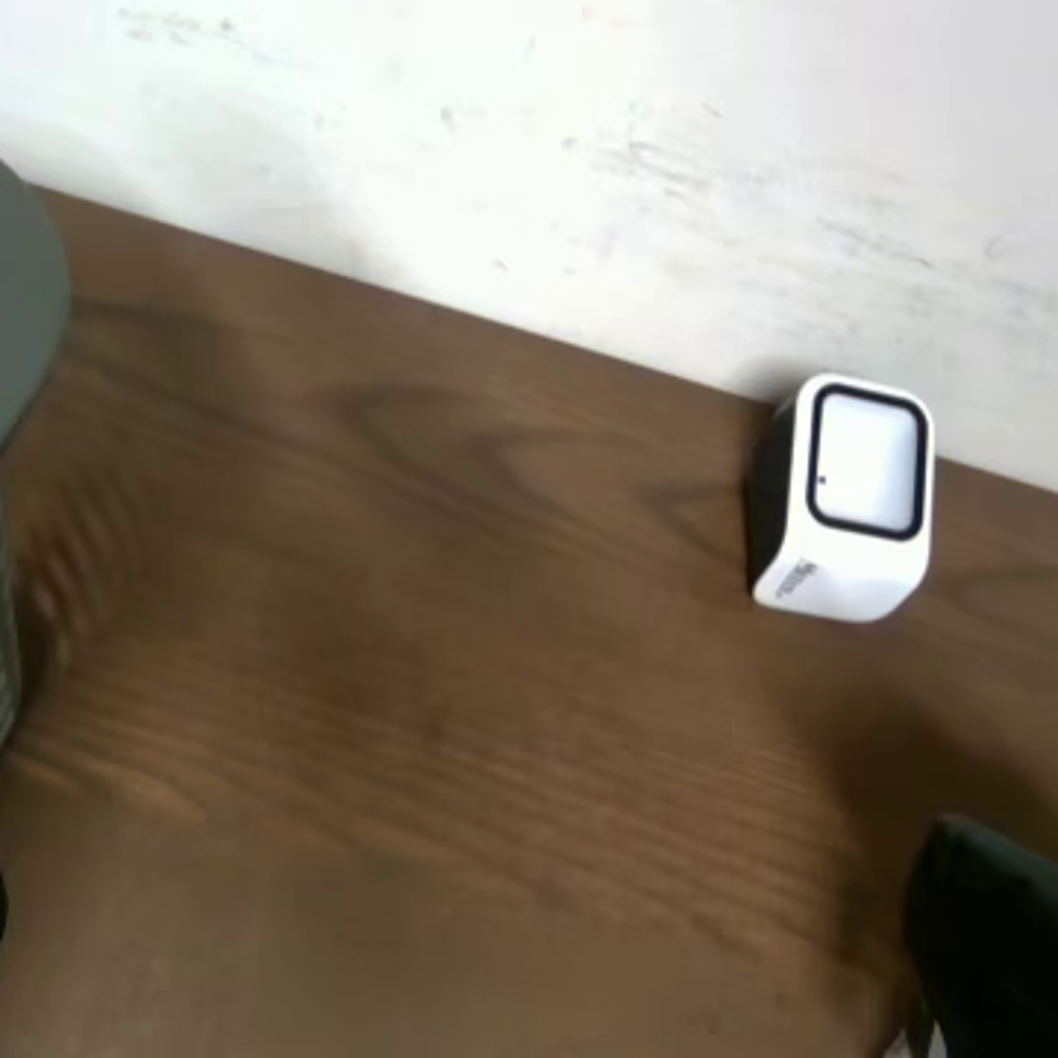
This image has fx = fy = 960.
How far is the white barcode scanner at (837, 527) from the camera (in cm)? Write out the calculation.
Physical size ≈ 13.8 cm
Edges: (827, 616), (854, 379)
Size in the image = √((854 - 827)² + (616 - 379)²) = 239 px
Depth = focal length · physical size / size in the image = 960 · 13.8 / 239 = 55.4 cm
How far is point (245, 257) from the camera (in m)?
0.619
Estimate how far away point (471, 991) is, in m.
0.434
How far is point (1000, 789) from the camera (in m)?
0.542
